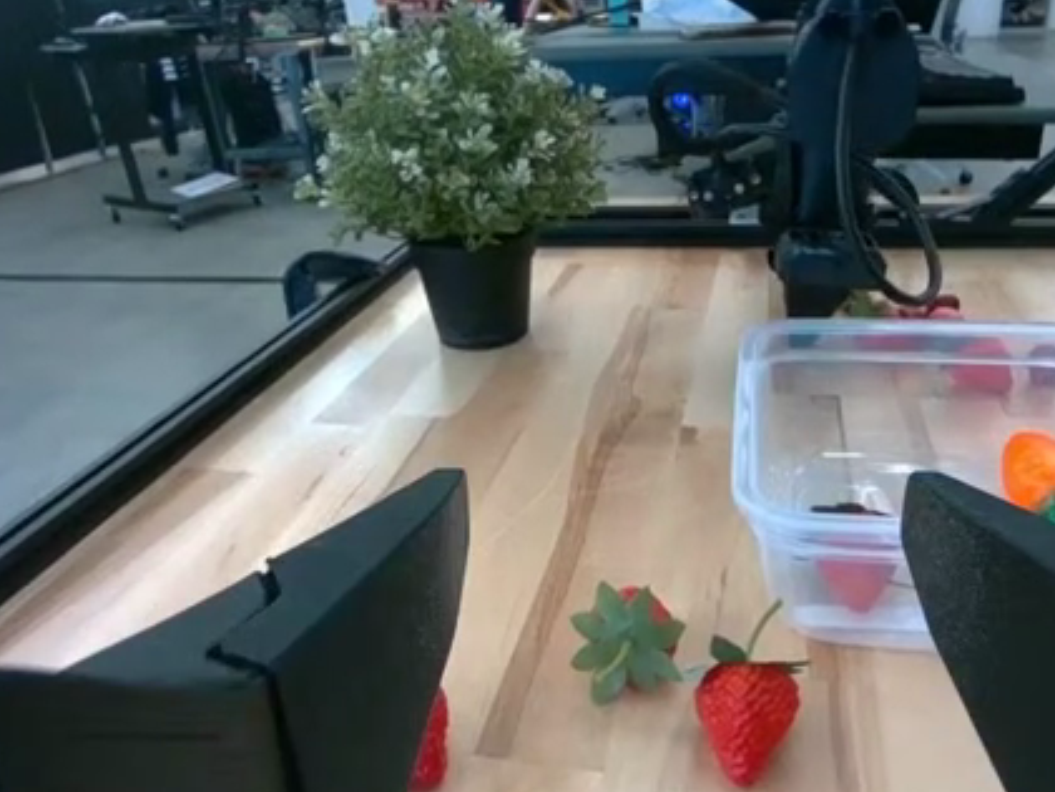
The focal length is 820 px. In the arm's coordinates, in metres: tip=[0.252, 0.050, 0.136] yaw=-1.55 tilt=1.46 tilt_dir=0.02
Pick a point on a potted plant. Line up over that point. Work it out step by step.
Potted plant: at (455, 154)
Going straight down, the gripper lands: below the image
Offset right in the image ≈ -0.103 m
Offset up in the image ≈ 0.382 m
Image right, in the arm's axes = (cos(yaw), sin(yaw)) = (cos(-1.55), sin(-1.55)) = (0.021, -1.000)
Image up, in the arm's axes = (-sin(yaw), cos(yaw)) = (1.000, 0.021)
Move = offset right × image right + offset up × image up = -0.103 × (0.021, -1.000) + 0.382 × (1.000, 0.021) = (0.380, 0.111) m
Target = tip + move = (0.252, 0.050) + (0.380, 0.111) = (0.632, 0.161) m
Distance to move = √(0.380² + 0.111²) = 0.396 m
Lined up to begin with (within 0.02 m)? 0.396 ≥ 0.02, so no
